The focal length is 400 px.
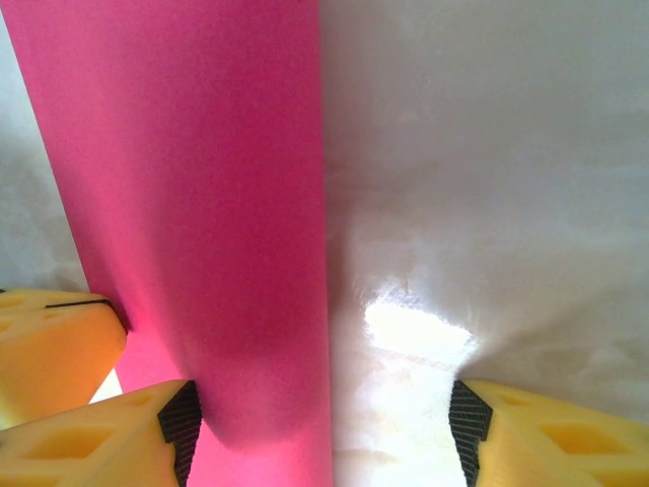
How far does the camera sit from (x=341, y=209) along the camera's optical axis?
0.08 meters

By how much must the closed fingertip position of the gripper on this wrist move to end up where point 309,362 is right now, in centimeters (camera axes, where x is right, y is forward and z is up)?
(-0.4, 0.7, 0.7)

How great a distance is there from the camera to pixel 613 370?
0.08 metres

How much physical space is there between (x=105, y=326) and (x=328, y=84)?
91 mm

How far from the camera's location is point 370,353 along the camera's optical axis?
3.80 inches

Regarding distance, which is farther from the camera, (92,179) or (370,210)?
(92,179)

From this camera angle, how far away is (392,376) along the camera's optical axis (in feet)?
0.32

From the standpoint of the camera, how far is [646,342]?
0.07 meters

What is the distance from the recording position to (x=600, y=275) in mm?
71

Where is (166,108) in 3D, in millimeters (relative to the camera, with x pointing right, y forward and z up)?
(-33, 83, 29)

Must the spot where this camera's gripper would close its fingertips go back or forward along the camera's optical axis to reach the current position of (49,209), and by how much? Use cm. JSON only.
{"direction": "forward", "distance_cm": 2.5}

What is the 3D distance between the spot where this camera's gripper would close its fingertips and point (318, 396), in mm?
12

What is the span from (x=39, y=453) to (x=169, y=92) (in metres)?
0.07

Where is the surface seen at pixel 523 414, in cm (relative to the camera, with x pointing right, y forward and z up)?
(3.6, 7.2, -3.0)

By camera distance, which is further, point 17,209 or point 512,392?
point 17,209

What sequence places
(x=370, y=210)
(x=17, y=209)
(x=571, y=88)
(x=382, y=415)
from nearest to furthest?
(x=571, y=88) → (x=370, y=210) → (x=382, y=415) → (x=17, y=209)

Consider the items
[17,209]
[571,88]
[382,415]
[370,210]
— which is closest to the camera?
[571,88]

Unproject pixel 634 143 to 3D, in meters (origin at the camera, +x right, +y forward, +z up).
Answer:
(0.048, 0.062, 0.016)

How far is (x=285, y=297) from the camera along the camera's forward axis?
0.09 meters

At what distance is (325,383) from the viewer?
0.10 meters

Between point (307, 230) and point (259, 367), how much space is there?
0.124 ft

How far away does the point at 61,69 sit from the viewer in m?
0.09

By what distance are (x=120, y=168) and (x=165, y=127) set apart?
0.02m

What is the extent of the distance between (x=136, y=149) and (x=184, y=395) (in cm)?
5.6

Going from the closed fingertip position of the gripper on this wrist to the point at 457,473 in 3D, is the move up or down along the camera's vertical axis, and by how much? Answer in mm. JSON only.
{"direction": "down", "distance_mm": 23}

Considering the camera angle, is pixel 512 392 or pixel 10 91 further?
pixel 10 91
